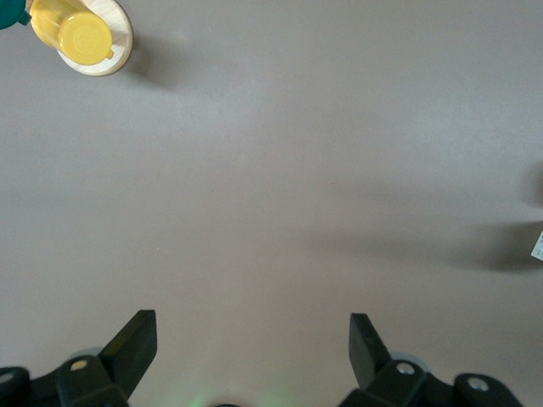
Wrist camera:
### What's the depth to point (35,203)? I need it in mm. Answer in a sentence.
From the lens, point (35,203) is about 618 mm away.

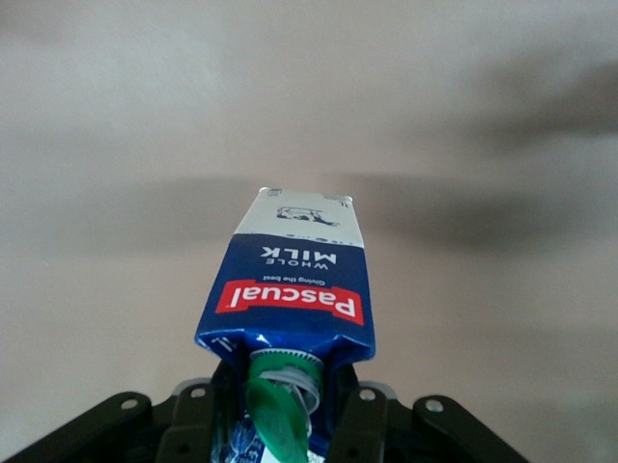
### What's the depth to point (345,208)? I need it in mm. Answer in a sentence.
From the lens, point (345,208) is about 221 mm away.

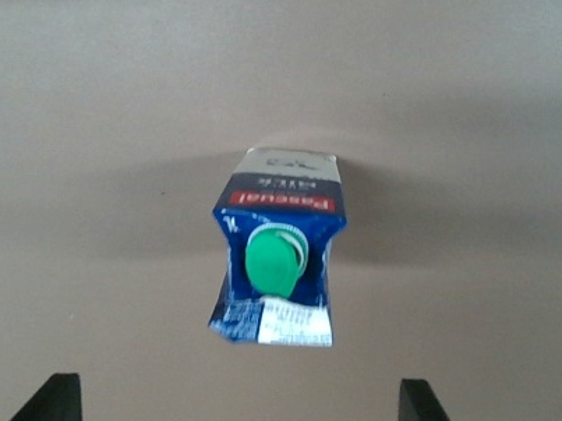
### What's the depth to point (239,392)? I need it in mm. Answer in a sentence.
From the lens, point (239,392) is about 526 mm away.

